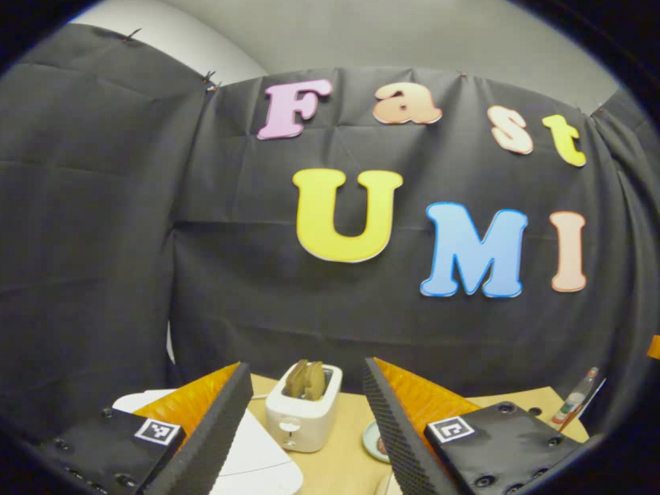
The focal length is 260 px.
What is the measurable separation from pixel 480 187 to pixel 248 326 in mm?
991

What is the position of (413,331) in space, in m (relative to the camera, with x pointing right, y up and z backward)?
(0.277, -0.304, -0.748)

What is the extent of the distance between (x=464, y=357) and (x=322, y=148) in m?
0.960

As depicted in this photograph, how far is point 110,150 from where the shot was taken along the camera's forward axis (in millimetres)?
578

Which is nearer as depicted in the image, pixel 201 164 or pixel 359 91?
pixel 359 91

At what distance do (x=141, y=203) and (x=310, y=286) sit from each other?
2.410 feet

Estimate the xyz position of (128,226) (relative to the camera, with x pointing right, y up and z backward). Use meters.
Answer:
(-0.726, 0.096, -0.706)

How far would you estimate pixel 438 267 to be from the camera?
2.423ft

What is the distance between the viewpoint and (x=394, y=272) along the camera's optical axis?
2.545 ft

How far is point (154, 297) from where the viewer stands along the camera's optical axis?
2.679ft

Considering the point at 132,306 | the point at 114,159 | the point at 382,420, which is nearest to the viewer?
the point at 382,420

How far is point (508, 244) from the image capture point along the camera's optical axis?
26.83 inches

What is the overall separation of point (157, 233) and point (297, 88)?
914 mm

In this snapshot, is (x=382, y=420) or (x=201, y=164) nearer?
(x=382, y=420)

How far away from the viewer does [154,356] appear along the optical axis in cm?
77.6

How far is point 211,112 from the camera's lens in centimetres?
96.4

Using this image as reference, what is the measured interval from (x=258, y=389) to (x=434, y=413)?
2.764 ft

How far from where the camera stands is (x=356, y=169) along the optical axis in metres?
0.824

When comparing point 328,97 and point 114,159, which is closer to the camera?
point 114,159

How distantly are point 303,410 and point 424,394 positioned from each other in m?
0.433

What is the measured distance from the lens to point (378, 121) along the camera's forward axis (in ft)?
2.663

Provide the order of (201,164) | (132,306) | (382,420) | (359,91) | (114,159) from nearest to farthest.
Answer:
(382,420)
(114,159)
(132,306)
(359,91)
(201,164)

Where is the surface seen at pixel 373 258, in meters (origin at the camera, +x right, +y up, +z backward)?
(0.140, -0.038, -0.794)
